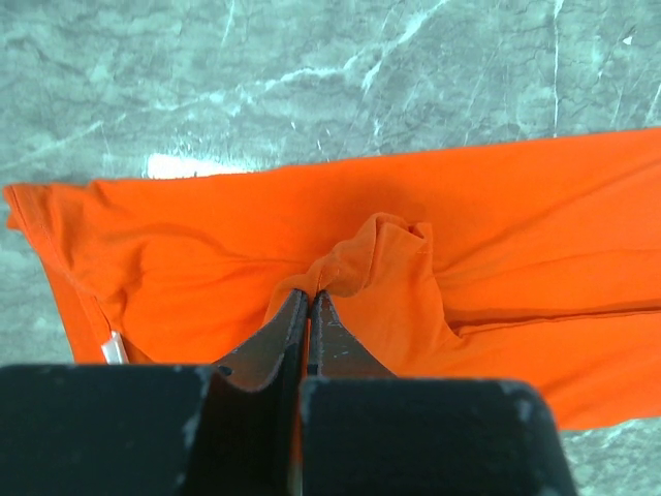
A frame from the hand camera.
The point at (129, 378) has a depth from the camera of 34 mm.
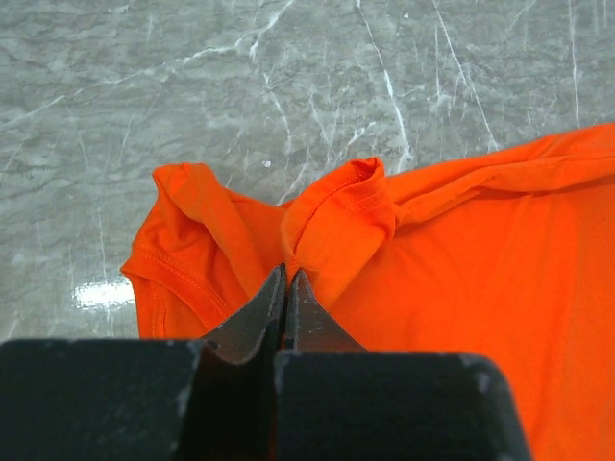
The point at (99, 256) has a depth from the camera of 288 mm.
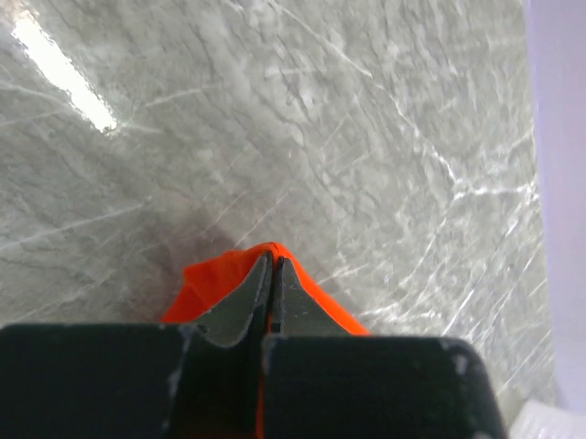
The point at (224, 124) has a depth from the camera of 205 mm.
